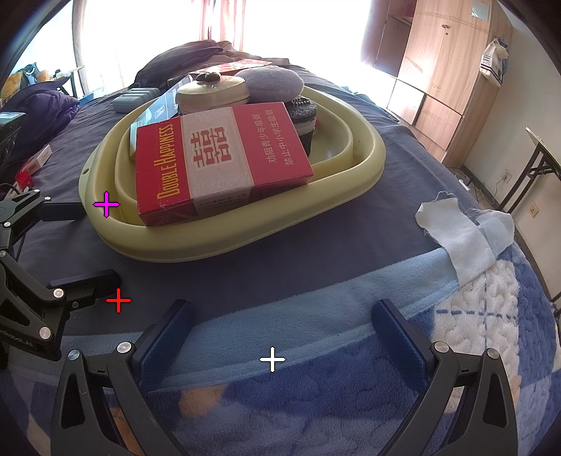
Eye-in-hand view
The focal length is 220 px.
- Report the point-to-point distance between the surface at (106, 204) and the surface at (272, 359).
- ~16.5 cm.
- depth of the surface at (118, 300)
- ~11.5 cm.
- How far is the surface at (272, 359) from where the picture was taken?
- ~10.5 cm.
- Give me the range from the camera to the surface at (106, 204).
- ~12.8 cm.
